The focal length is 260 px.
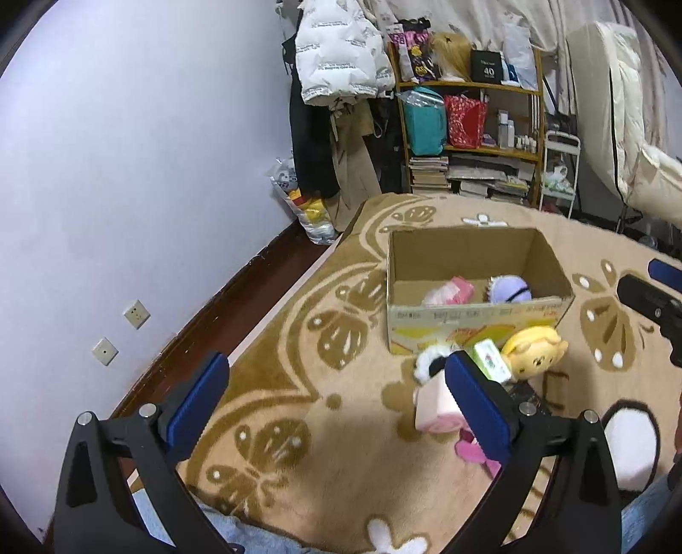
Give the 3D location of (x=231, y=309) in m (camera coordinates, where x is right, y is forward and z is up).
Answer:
(-0.507, 1.184, -0.150)

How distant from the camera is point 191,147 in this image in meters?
0.847

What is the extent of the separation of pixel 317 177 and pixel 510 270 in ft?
3.177

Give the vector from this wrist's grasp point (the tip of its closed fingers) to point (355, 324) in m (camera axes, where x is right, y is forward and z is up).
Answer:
(0.029, 0.280, -0.039)

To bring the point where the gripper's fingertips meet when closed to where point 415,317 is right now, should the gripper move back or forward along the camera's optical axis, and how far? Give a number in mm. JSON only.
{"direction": "forward", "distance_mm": 150}

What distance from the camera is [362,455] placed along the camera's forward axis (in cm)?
25.0

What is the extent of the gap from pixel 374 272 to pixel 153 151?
909 millimetres

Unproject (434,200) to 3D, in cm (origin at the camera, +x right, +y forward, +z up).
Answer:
(27.0, 67.1, 21.4)

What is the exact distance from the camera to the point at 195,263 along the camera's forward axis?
1.005 m

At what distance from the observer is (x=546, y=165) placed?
2.879ft

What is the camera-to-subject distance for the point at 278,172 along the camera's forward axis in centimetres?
116.7

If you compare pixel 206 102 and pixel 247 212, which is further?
pixel 247 212

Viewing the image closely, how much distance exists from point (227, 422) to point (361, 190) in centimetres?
118.8

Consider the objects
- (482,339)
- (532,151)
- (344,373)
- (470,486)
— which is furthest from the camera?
(532,151)

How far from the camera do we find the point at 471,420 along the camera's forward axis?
0.250 feet

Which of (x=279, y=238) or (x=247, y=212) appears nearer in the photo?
(x=247, y=212)

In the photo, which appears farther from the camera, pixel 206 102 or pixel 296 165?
pixel 296 165

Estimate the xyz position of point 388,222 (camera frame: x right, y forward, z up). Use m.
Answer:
(0.128, 0.638, 0.140)

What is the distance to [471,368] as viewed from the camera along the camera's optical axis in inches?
3.42

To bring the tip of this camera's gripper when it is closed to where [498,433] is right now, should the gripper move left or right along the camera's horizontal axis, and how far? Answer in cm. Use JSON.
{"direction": "right", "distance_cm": 4.8}

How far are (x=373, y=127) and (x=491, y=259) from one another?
103.2 centimetres

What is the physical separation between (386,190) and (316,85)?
69.5cm

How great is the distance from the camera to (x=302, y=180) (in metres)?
1.161

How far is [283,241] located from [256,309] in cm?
42.9

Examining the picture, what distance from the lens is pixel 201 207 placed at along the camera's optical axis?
968mm

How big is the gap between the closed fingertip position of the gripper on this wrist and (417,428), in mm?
206

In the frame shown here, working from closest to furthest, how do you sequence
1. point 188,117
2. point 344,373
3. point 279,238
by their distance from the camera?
point 344,373 < point 188,117 < point 279,238
